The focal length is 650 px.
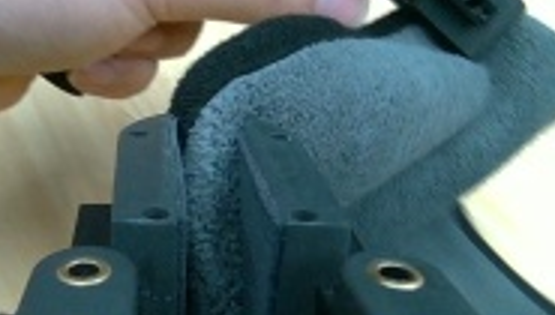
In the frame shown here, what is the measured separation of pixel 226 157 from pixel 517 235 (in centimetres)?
22.7

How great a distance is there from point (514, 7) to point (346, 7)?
6.3 cm

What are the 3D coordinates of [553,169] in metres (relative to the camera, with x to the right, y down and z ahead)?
(0.130, 0.006, 0.347)

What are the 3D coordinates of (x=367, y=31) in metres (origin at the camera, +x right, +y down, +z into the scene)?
(0.027, -0.040, 0.213)

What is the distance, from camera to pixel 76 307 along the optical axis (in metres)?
0.063

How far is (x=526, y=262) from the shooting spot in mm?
294

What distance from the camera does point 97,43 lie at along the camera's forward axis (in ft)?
0.497

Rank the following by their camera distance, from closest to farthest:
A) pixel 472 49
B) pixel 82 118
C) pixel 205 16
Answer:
pixel 205 16 → pixel 472 49 → pixel 82 118

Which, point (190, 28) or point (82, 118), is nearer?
point (190, 28)

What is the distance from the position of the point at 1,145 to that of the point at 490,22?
19.2 centimetres

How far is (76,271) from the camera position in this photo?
0.230ft

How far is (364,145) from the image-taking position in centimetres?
15.5

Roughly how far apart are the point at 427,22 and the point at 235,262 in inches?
5.56

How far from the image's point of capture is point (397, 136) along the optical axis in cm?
16.8

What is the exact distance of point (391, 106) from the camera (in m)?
0.162

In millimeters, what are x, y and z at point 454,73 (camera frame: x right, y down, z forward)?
(47, -23, 191)

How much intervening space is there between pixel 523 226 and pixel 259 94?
0.215 m

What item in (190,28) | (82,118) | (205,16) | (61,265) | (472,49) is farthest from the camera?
(82,118)

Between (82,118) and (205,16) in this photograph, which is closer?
(205,16)

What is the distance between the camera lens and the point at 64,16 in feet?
0.467

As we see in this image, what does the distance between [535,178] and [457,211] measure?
5.7 centimetres

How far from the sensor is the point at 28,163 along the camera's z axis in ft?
0.861

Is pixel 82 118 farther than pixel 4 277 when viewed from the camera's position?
Yes
